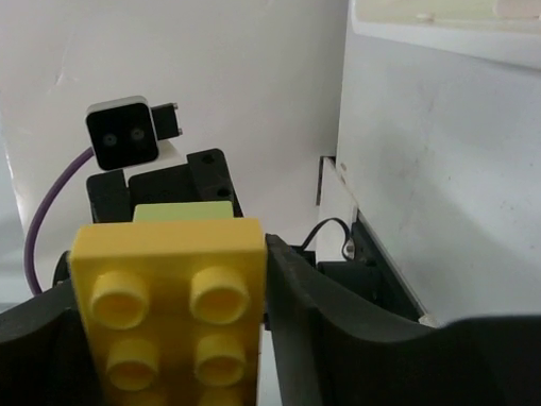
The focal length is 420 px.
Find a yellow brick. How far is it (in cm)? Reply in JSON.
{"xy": [169, 291], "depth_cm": 8.6}
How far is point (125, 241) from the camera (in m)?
0.08
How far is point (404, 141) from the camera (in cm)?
38.7
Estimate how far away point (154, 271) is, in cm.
8.3
